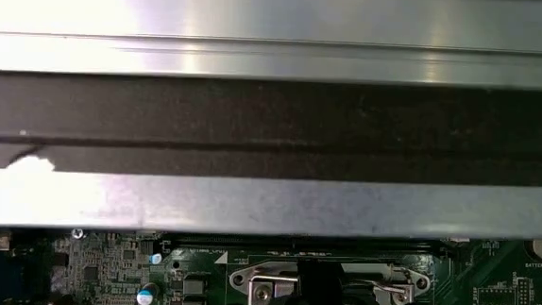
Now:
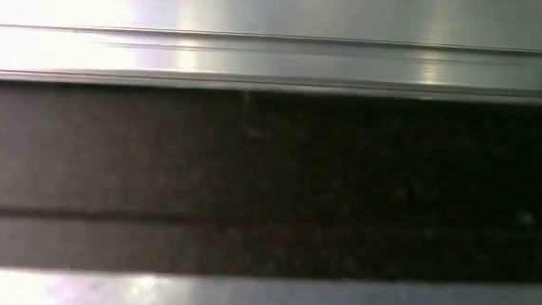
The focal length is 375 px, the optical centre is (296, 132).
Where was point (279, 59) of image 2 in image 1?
[294, 65]
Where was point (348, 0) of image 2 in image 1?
[358, 8]
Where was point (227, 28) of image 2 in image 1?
[244, 36]
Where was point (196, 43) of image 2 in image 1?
[216, 51]
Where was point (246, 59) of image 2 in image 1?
[263, 65]
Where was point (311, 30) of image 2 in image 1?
[323, 37]
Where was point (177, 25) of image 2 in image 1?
[197, 35]
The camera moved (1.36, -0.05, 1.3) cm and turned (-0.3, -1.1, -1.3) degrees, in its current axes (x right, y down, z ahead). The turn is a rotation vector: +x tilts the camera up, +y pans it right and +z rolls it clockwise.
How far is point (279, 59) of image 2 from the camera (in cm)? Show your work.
Match in image 1: (294, 65)
Lens distortion: small
With the camera's turn undone = (294, 65) rotated by (0.3, 1.1, 1.3) degrees = (303, 63)
Shift in x = 303 - 279 = 24 px
Pixels from centre = 303 - 296 = 7 px
Depth = (focal length × move right - pixels from centre × move ahead) / shift = (375 × 1.36 - 7 × 1.3) / 24 = (510 - 9.1) / 24 = 500.9 / 24 = 20.9 cm
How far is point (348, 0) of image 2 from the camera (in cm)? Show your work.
Match in image 1: (358, 8)
Lens distortion: small
With the camera's turn undone = (358, 8) rotated by (0.3, 1.1, 1.3) degrees = (368, 7)
Shift in x = 368 - 348 = 20 px
Pixels from centre = 368 - 296 = 72 px
Depth = (focal length × move right - pixels from centre × move ahead) / shift = (375 × 1.36 - 72 × 1.3) / 20 = (510 - 93.6) / 20 = 416.4 / 20 = 20.8 cm
